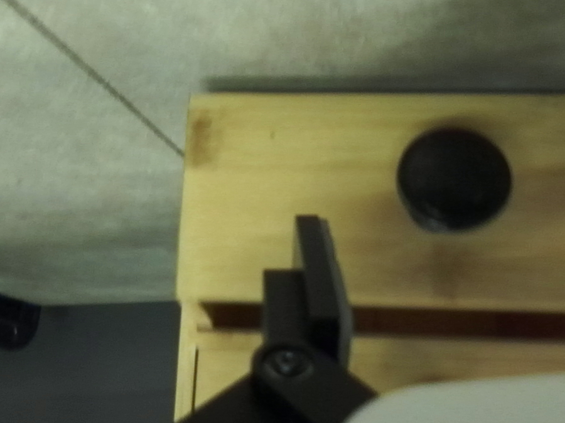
**How far away from the viewer does the spot at pixel (386, 405) sit?**
8.1 centimetres

**How far away from the viewer does the spot at pixel (542, 355) sit?**
23.9 centimetres

**How far away from the viewer does the spot at pixel (287, 257) sit?**
20.2 centimetres

**How far away from the viewer does the spot at pixel (537, 129) sit?**
21.7 centimetres

**How far away from the viewer does the spot at pixel (520, 182) sit?**
21.0 centimetres

**How far away from the viewer does the spot at pixel (336, 411) sit?**
9.6 centimetres

